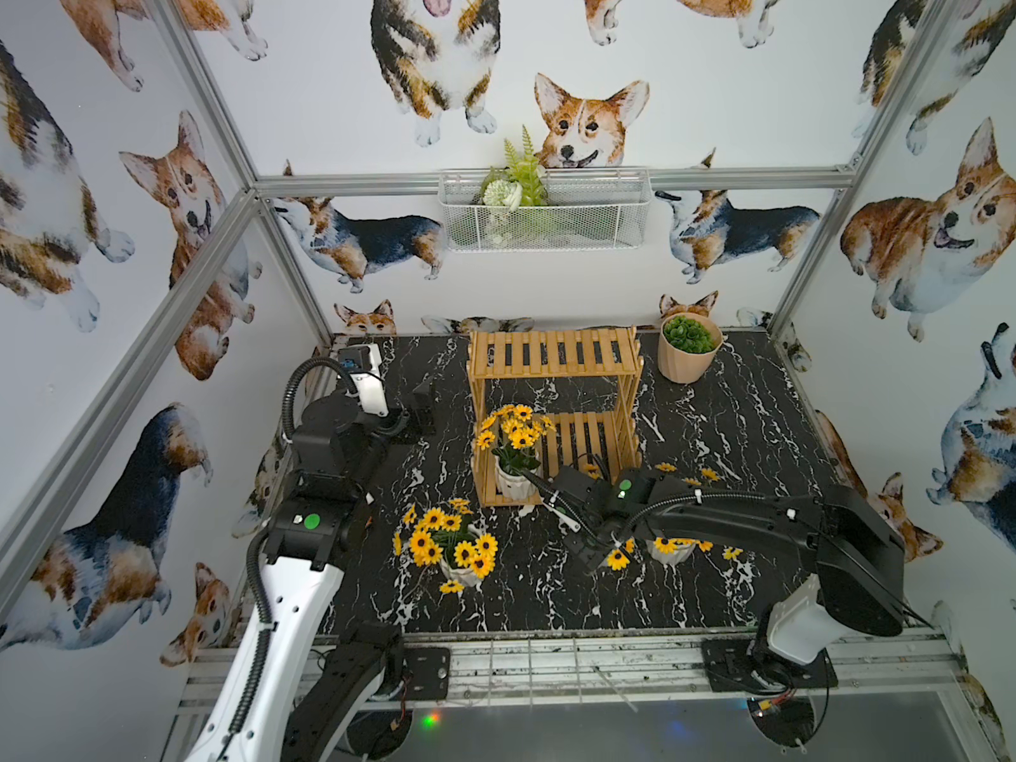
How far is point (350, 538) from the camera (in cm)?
49.0
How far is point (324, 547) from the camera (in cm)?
46.2
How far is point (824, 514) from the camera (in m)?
0.48
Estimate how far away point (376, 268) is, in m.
1.12
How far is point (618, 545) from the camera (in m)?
0.57
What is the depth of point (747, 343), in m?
1.23
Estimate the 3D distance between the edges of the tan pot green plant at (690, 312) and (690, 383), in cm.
16.6
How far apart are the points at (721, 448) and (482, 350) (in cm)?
56.5
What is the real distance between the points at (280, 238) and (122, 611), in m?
0.72
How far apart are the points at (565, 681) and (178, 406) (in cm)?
74.2
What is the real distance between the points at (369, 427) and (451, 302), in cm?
68.8
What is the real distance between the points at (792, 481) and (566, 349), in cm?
55.9
